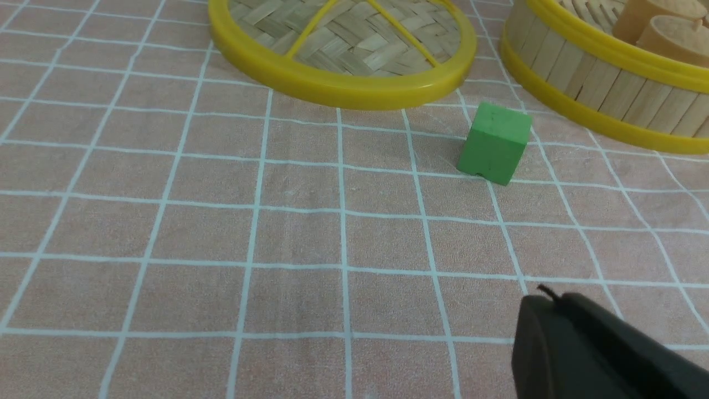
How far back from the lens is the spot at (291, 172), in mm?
303 millimeters.
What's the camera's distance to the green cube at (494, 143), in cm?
31.2 centimeters.
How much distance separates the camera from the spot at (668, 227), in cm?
32.5 centimeters.
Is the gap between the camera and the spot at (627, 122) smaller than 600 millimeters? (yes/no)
Yes.
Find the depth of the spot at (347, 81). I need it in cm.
35.3 centimeters.
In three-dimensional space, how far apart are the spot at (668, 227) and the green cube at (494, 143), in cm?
12.7 centimeters.
